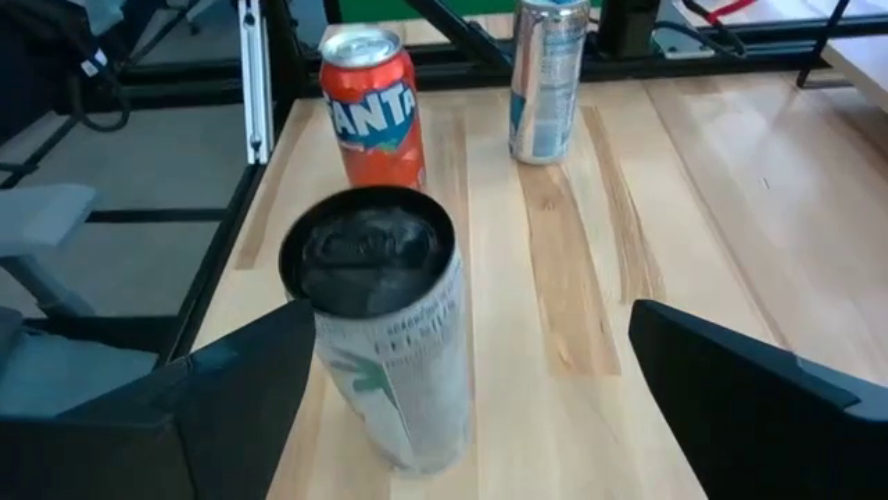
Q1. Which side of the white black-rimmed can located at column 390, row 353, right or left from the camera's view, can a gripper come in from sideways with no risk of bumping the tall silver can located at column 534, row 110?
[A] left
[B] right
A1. [A] left

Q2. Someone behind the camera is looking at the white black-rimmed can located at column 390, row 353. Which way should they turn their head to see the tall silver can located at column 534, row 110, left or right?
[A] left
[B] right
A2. [B] right

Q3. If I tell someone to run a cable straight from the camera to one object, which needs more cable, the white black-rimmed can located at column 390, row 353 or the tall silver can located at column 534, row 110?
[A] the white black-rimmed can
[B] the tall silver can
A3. [B] the tall silver can

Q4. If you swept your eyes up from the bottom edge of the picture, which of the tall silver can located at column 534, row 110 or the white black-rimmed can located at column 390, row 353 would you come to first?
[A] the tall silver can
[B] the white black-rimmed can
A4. [B] the white black-rimmed can

